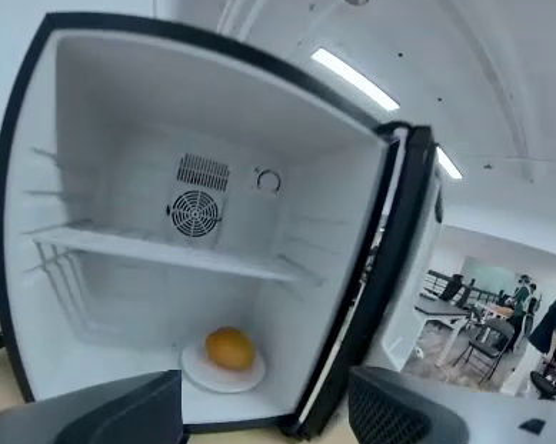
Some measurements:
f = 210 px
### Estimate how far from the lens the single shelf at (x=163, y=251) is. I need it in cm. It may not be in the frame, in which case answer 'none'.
It's roughly 21.9 cm from the lens.

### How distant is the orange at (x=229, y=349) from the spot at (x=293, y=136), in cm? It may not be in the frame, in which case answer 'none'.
It comes to 34.2 cm.

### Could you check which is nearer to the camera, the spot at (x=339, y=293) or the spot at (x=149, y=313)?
The spot at (x=339, y=293) sits closer.

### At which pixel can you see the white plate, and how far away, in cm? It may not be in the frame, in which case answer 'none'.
(x=207, y=374), 28.2 cm

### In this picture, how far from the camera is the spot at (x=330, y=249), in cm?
Close to 27.8 cm.

